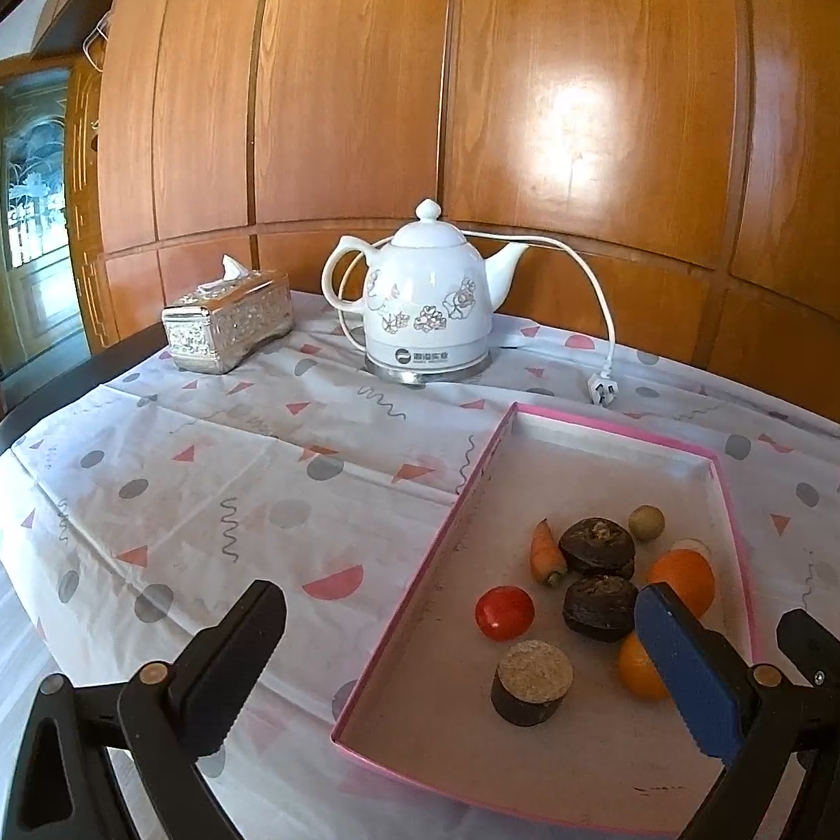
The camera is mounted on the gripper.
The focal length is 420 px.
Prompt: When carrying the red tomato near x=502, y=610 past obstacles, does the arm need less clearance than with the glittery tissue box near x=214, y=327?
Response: yes

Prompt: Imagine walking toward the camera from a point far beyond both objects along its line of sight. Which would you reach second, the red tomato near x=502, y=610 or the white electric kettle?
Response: the red tomato

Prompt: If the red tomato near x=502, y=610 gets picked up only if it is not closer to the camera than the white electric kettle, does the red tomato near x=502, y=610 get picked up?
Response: no

